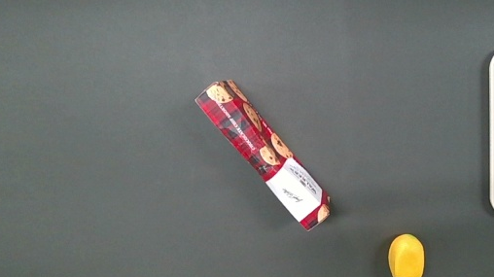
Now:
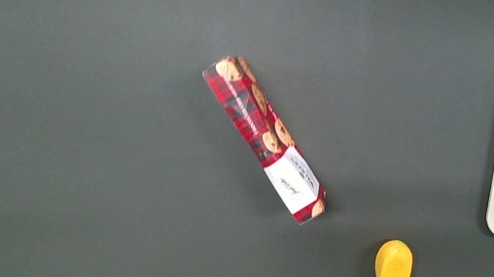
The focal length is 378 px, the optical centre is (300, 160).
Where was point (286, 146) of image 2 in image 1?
[284, 157]
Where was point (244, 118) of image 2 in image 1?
[240, 136]
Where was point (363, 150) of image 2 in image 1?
[359, 151]
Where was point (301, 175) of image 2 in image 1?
[303, 183]
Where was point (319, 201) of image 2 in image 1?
[323, 206]
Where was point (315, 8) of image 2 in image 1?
[293, 23]
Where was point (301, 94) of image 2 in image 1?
[292, 106]
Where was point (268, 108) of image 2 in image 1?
[263, 124]
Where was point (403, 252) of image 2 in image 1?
[413, 245]
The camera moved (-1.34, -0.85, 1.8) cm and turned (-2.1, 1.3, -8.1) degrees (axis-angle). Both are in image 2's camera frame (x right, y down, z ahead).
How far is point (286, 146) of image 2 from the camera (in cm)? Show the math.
In image 1: (284, 157)
Lens distortion: small
Corrected for the turn = (284, 157) rotated by (2.1, -1.3, 8.1) degrees = (277, 140)
Parallax in x = 277 - 286 = -9 px, too small to triangulate
Estimated depth ≈ 53.5 cm
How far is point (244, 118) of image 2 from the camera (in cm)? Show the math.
In image 1: (240, 136)
Lens distortion: small
Corrected for the turn = (240, 136) rotated by (2.1, -1.3, 8.1) degrees = (236, 113)
Parallax in x = 236 - 244 = -8 px, too small to triangulate
Estimated depth ≈ 47.4 cm
